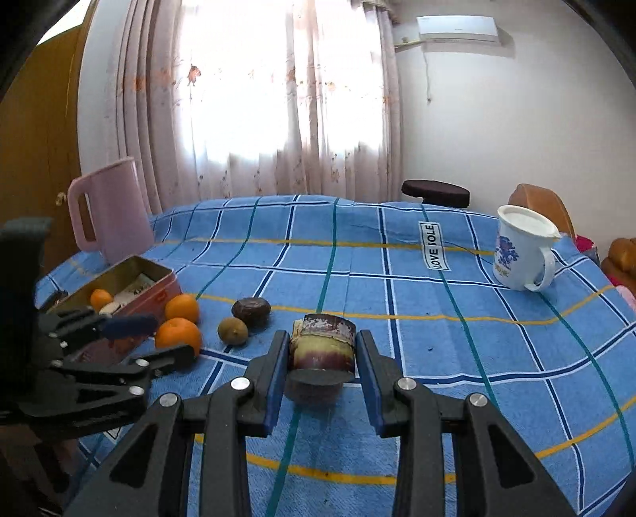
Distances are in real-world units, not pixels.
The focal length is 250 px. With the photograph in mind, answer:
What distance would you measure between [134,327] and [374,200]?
218.4cm

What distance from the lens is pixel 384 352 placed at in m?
0.198

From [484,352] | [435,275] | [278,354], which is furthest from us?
[435,275]

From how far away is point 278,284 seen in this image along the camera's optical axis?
0.302 m

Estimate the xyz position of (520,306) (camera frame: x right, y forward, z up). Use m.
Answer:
(0.254, 0.230, -0.041)

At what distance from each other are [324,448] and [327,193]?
170.4cm

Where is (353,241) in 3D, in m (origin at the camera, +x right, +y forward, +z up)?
(0.052, 0.379, 0.051)

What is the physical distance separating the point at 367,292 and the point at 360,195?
1.931m

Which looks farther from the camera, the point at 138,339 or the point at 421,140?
the point at 421,140

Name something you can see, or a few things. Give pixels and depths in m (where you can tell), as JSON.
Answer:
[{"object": "pink jug", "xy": [109, 210]}, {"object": "dark stool", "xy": [435, 193], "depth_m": 1.739}, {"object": "blue checked cloth", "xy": [437, 325], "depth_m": 0.219}]

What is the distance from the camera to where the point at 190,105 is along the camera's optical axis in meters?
0.823

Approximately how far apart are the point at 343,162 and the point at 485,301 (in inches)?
66.78

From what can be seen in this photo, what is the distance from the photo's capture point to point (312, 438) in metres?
0.137

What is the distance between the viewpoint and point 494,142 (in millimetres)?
1569

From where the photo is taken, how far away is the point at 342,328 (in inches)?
4.51

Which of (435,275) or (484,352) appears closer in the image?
(484,352)

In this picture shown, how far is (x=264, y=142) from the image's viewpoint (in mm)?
1219

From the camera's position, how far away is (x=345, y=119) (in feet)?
5.216
